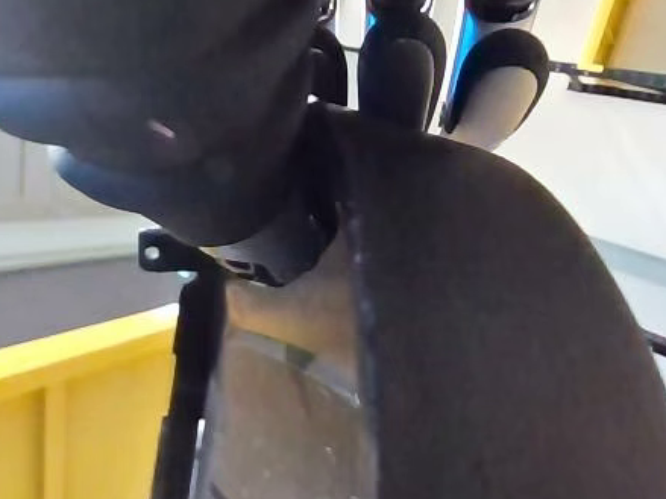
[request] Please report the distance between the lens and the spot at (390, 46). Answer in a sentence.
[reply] It's 0.105 m away.
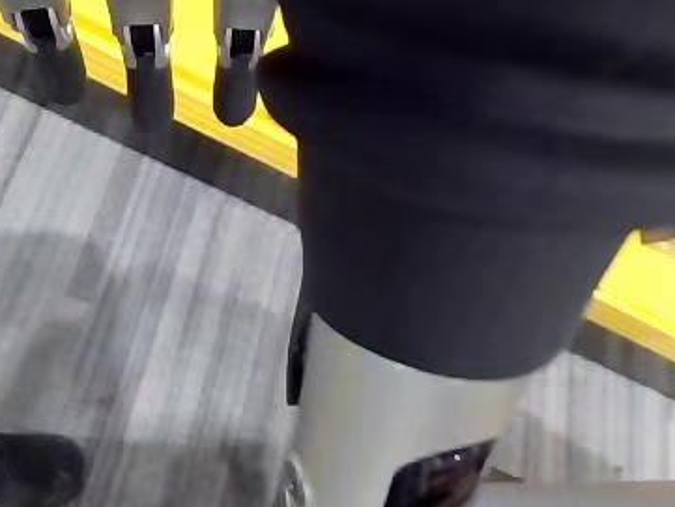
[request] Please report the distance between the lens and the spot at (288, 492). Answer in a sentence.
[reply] It's 0.121 m away.
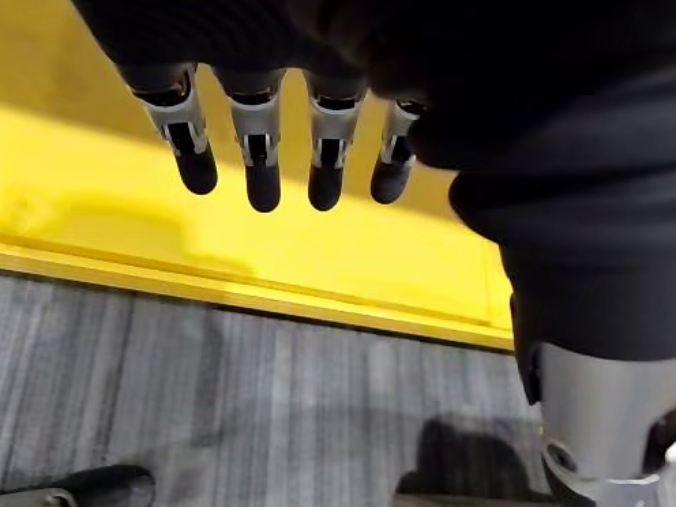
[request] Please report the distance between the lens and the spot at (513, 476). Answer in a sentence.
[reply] It's 0.655 m away.
